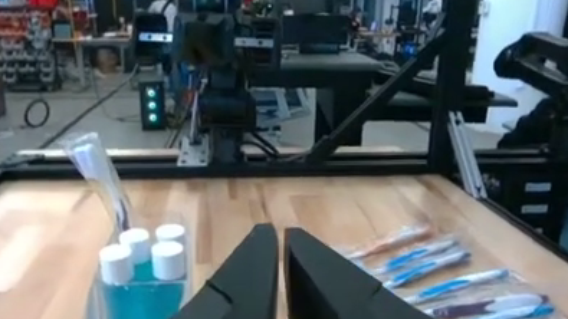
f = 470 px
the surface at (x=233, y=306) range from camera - 6.7cm.
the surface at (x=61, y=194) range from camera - 67.0cm.
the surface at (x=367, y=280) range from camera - 7.9cm.
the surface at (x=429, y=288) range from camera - 47.4cm.
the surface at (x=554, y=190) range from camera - 85.5cm.
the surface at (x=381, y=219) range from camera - 63.8cm.
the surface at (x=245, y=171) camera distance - 76.5cm.
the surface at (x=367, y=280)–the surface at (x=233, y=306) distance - 2.4cm.
